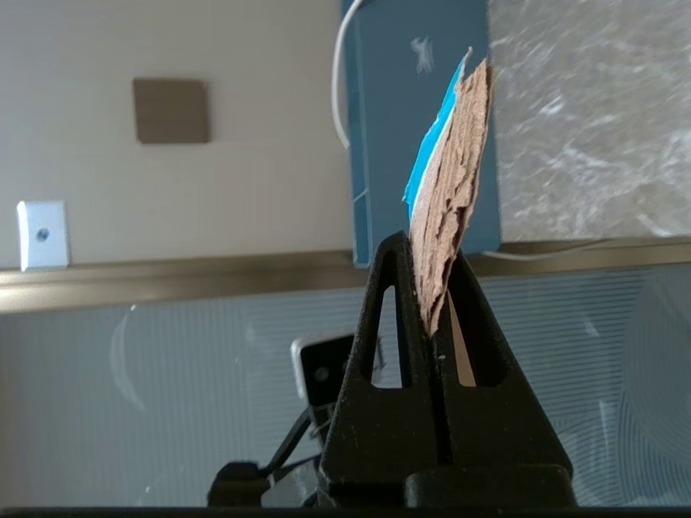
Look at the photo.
Is pixel [665, 267] nearer to the camera than pixel [432, 37], or the other way round? Answer: pixel [432, 37]
Between pixel [622, 305] and pixel [473, 240], which is further from where the shot was taken? Answer: pixel [622, 305]
Distance, pixel [473, 240] to pixel [665, 267], in mm? Answer: ~534 mm
Checking: how far is pixel [658, 276] from my camera right now, in mm? Answer: ~867 mm
